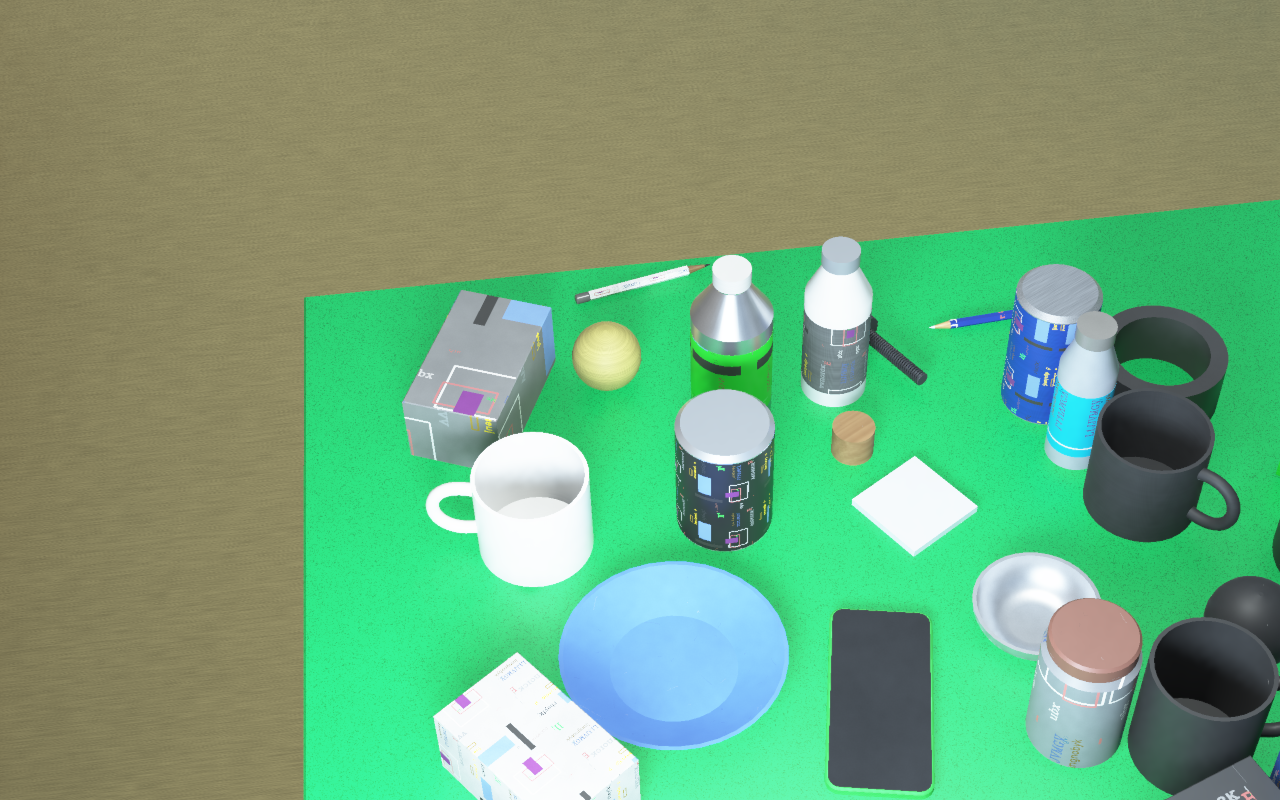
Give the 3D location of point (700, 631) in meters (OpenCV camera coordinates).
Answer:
(0.045, 0.170, 1.453)

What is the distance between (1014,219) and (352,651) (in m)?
1.471

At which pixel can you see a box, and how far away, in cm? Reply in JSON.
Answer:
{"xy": [479, 377], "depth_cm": 155.3}

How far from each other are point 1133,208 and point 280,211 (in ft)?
3.818

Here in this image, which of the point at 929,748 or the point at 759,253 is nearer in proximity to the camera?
the point at 929,748

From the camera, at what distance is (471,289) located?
171.4 cm

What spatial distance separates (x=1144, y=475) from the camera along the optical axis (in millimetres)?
1450

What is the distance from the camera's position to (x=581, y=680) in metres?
1.412

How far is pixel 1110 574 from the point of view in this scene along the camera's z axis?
4.867 feet

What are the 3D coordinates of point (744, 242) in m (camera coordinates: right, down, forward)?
(0.140, -0.211, 2.650)

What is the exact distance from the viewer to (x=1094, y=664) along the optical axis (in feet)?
4.224

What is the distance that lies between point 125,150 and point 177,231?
0.202m

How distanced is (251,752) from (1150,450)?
1056mm

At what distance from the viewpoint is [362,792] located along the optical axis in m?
1.373

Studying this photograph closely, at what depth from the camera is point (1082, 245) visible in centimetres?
172.9

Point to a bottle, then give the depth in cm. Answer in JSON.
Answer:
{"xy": [732, 333], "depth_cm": 151.0}

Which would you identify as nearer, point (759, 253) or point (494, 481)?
point (494, 481)

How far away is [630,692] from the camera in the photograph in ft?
4.654

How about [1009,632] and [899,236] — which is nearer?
[1009,632]
